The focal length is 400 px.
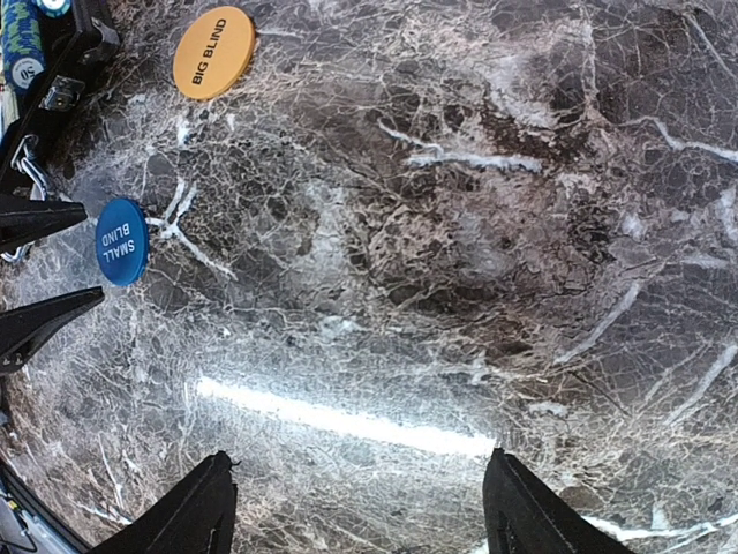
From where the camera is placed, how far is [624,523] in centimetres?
12.2

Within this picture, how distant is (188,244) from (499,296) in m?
0.14

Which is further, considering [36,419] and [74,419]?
[36,419]

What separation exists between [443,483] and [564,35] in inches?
7.17

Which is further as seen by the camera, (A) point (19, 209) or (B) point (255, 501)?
(B) point (255, 501)

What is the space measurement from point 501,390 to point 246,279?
0.11m

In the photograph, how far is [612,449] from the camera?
0.12 m

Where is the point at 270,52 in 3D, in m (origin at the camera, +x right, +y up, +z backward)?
(-0.039, 0.099, -0.151)

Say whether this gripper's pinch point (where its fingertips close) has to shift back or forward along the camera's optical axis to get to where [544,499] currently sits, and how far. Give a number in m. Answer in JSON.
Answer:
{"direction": "back", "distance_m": 0.027}

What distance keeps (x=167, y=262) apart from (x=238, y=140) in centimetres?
7.1

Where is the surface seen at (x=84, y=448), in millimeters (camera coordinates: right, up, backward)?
(-220, -137, -245)

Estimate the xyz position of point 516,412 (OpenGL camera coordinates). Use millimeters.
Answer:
(59, -51, -135)

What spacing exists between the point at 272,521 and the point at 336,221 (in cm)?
16.1

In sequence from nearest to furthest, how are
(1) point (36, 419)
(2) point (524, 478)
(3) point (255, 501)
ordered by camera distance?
(2) point (524, 478)
(3) point (255, 501)
(1) point (36, 419)

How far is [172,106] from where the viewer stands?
17.3 cm

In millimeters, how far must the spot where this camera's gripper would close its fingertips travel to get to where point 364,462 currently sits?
71

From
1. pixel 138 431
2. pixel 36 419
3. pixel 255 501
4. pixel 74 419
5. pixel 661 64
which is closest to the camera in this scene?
pixel 661 64

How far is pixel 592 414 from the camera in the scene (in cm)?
12.5

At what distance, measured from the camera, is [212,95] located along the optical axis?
0.530 ft

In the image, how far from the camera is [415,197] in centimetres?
13.9

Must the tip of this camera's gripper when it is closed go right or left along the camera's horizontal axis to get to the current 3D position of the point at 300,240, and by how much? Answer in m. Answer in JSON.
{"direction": "left", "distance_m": 0.023}

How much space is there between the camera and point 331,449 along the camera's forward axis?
16.4cm

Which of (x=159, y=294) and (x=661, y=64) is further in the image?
(x=159, y=294)

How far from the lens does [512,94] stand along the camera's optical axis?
4.82 inches

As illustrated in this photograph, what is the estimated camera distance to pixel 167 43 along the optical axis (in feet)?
0.56

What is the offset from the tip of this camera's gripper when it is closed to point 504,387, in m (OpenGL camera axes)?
(0.054, 0.012, -0.042)

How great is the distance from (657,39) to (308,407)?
20.8 centimetres
